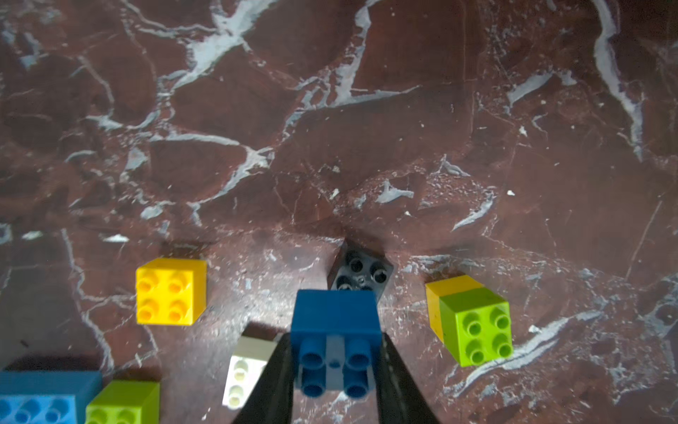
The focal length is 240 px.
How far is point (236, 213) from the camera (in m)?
0.16
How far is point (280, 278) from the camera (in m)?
0.16
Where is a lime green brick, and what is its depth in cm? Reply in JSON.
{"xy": [474, 311], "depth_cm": 13.5}
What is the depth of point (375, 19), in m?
0.15
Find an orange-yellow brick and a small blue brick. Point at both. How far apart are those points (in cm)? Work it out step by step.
Orange-yellow brick: at (170, 280), depth ≈ 13.8 cm
Small blue brick: at (335, 334), depth ≈ 8.4 cm
Offset in the image plane ≈ 9.5 cm
Depth offset = 13.8 - 8.4 = 5.4 cm
Distance = sqrt(offset in the image plane^2 + depth offset^2) = sqrt(9.5^2 + 5.4^2) = 10.9 cm
